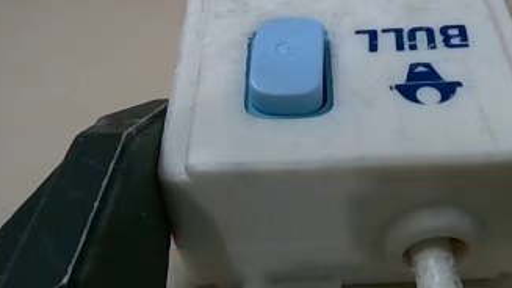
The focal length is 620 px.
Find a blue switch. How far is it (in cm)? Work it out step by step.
Location: (285, 69)
Opposite edges: (246, 67), (329, 67)
Apparent span = 329 − 246 = 83 px
Actual span ≈ 1.1 cm
Distance from the camera = focal length × actual span / apparent span = 620 × 1.1 / 83 = 8.2 cm
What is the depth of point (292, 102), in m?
0.082
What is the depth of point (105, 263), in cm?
6.3
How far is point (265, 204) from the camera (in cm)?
8.0
